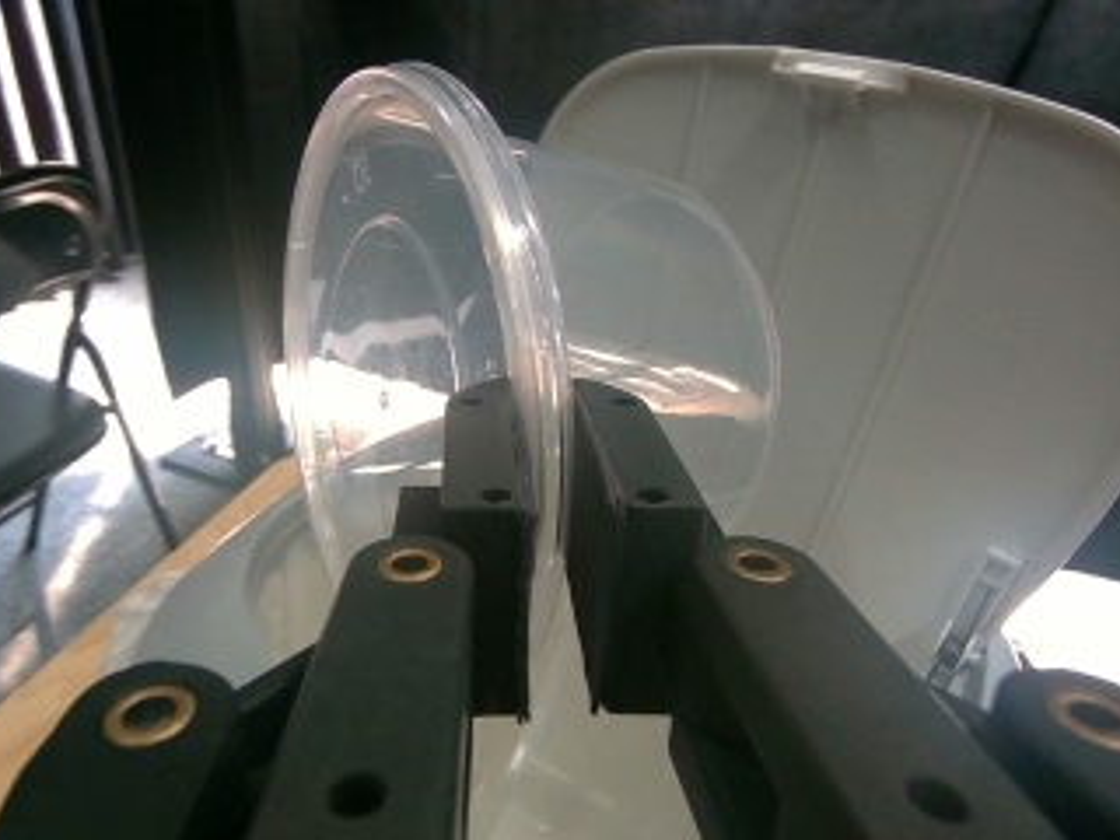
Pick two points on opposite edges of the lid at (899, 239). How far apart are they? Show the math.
Real size: about 12.8 cm
Opposite edges: (806, 55), (1062, 557)
Size in pixels = sqrt((1062 - 806)^2 + (557 - 55)^2) = 564 px
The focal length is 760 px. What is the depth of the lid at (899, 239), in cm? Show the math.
Distance from the camera = focal length * real size / size in pixels = 760 * 12.8 / 564 = 17.2 cm
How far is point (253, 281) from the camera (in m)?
1.455
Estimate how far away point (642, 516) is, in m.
0.078
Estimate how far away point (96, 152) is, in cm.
219.4
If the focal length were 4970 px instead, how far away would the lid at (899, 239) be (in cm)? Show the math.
Distance from the camera = focal length * real size / size in pixels = 4970 * 12.8 / 564 = 112.8 cm
